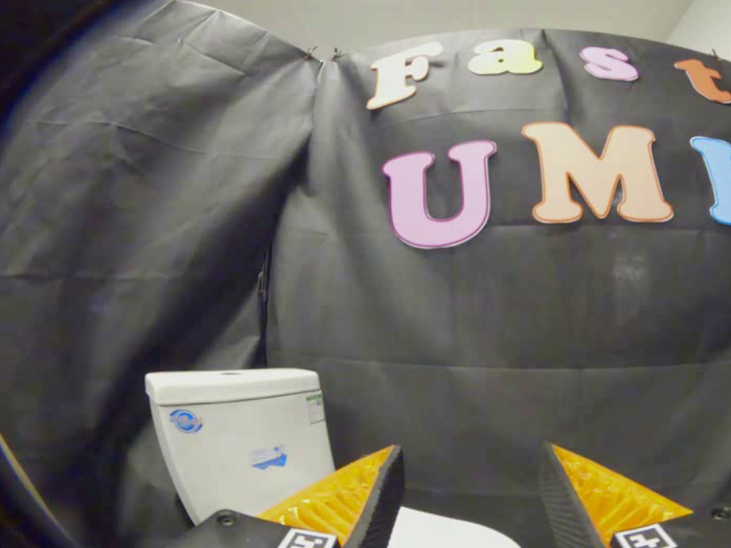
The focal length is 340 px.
The surface at 267,477 is how far from the camera? I need it in centimetres. Roughly is fine. Just the number.
52
Who's closer to the camera, the surface at 621,386 or the surface at 416,494?
surface at 621,386
Need the farther of the surface at 289,363 and the surface at 594,254 from the camera.
surface at 289,363
Estimate depth: the booth wall at 531,348. I need it in centimetres. Roughly is fine. Just the number.
69
closer one? the surface at 604,221 / the surface at 371,332
surface at 604,221
